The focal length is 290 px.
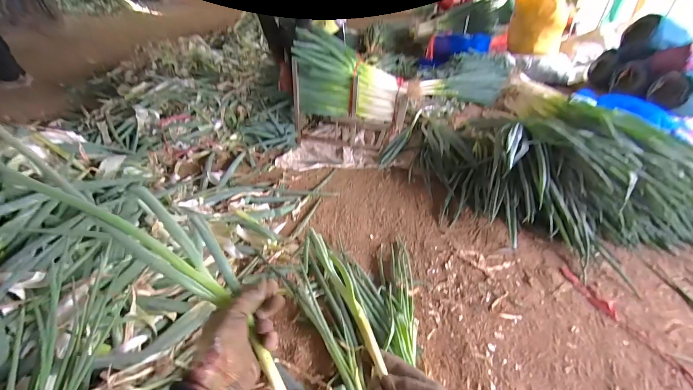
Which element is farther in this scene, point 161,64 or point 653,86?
point 161,64

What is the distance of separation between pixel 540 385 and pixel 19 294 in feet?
4.22

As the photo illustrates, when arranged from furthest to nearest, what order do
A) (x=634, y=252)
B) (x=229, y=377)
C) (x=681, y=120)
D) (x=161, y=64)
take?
(x=161, y=64) → (x=681, y=120) → (x=634, y=252) → (x=229, y=377)

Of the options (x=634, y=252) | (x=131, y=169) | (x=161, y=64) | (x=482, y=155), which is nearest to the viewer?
(x=634, y=252)

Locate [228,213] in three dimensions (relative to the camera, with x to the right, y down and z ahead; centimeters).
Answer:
(-48.6, 7.5, 121.0)

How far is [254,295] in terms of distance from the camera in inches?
14.26

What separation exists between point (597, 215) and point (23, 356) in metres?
1.75

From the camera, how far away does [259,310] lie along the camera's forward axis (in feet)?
1.25

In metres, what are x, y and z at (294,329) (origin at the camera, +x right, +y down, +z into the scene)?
(-0.151, 0.394, 0.858)

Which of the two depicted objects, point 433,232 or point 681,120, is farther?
point 681,120

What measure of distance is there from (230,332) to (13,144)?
1.35 metres

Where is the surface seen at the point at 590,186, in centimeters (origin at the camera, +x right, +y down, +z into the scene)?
(92.5, -3.3, 111.2)

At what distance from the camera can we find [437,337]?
0.87 meters

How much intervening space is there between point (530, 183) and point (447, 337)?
732 millimetres

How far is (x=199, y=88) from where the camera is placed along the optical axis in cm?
187.7

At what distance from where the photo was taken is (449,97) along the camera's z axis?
2534mm

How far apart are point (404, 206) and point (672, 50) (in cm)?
212.5

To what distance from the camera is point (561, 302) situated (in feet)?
3.22

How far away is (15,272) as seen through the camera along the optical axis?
70.0 centimetres

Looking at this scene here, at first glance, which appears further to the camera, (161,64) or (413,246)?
(161,64)

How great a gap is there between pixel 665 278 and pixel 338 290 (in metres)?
1.21

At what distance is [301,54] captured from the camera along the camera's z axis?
1533 mm

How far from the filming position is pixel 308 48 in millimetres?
1510
